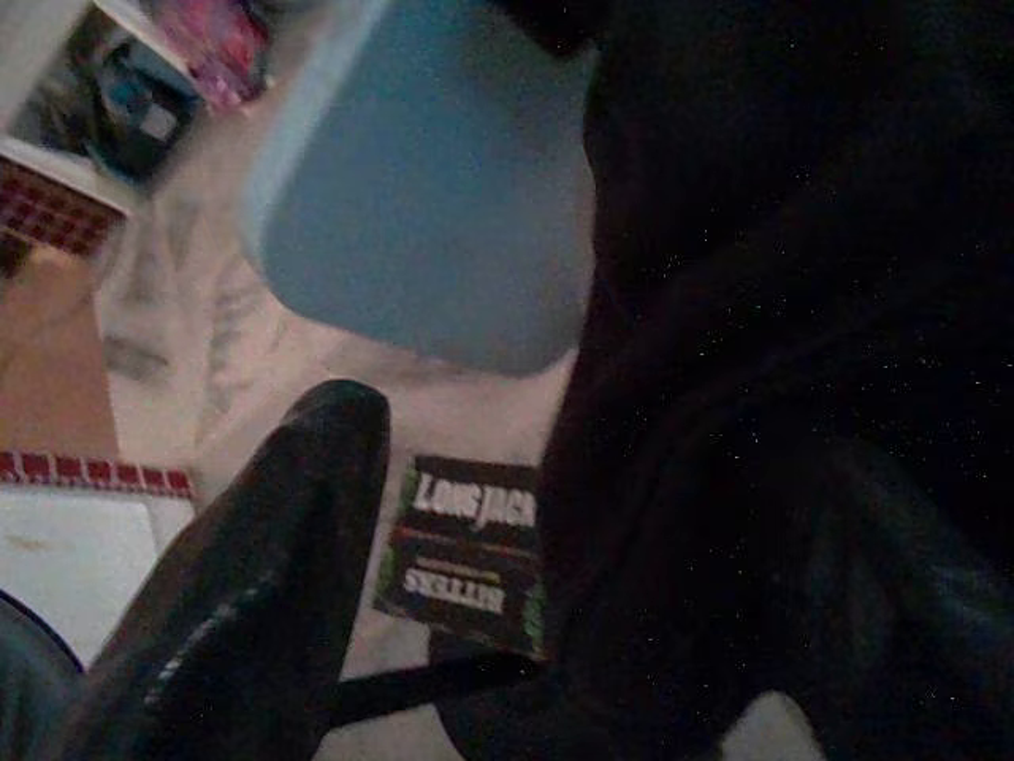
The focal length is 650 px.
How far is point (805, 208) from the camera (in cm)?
7.8
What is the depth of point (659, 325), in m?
0.093
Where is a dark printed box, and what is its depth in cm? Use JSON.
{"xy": [468, 555], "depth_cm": 72.7}
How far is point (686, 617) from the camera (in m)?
0.099
